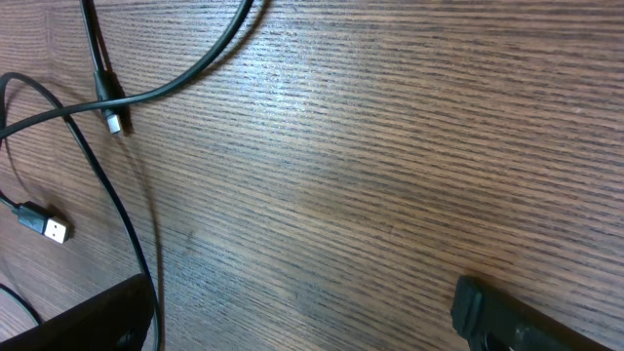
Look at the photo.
Q1. Tell me the along-axis distance from the gripper's tips to the USB plug at 35,217.
A1. 8.2 centimeters

